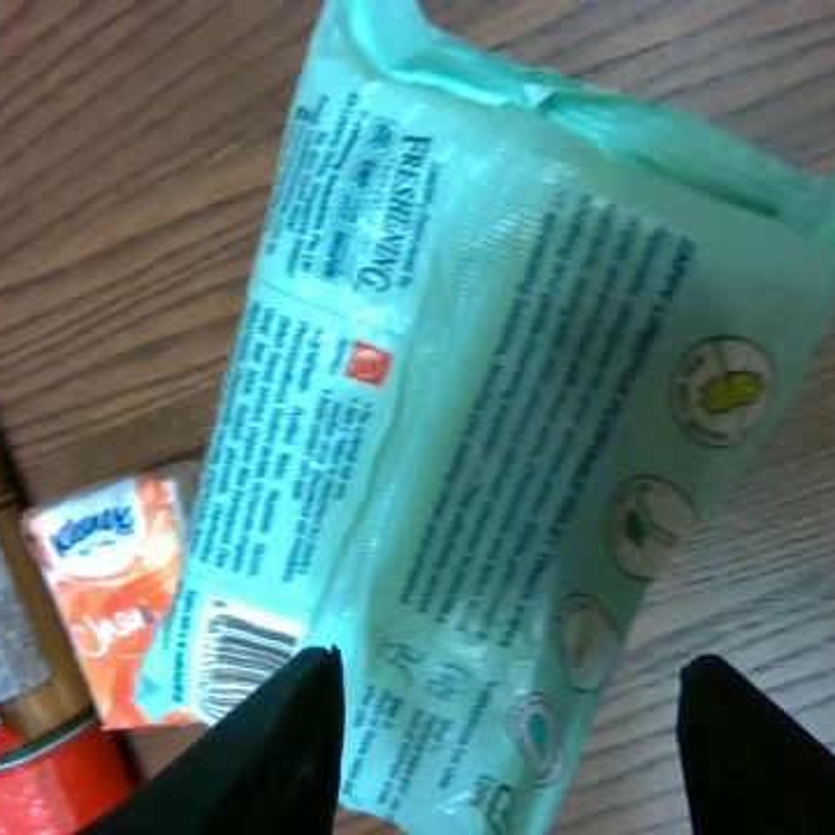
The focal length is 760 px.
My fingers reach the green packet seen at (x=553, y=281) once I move 4 millimeters right, 48 millimeters up and 16 millimeters forward.
